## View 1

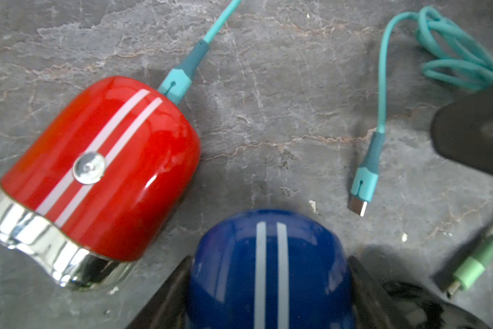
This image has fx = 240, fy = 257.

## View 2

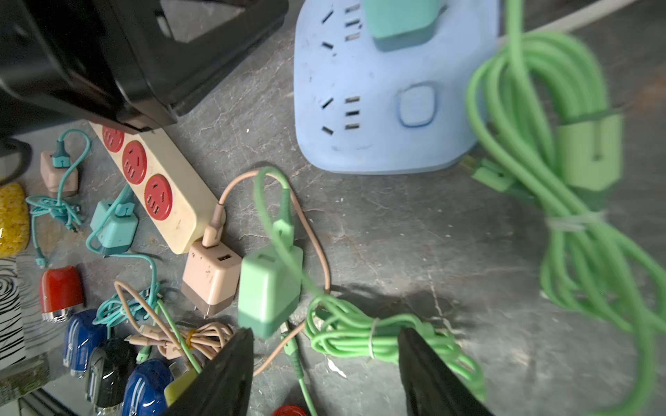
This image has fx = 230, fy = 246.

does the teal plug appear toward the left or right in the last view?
left
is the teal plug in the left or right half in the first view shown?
right
